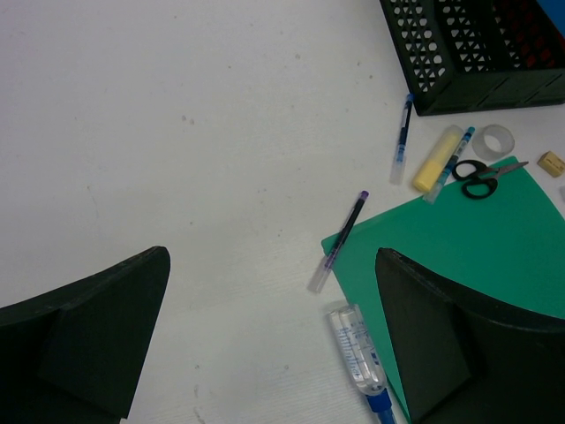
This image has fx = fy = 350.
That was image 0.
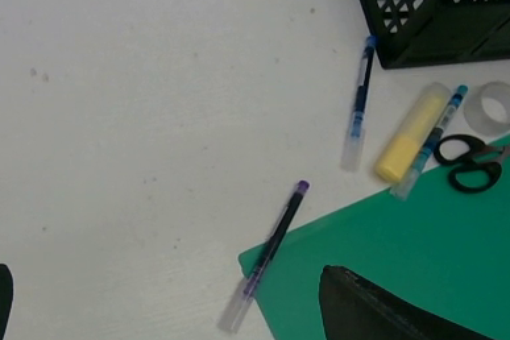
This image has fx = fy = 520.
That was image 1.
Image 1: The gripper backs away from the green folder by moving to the left.
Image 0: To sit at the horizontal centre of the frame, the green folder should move left.
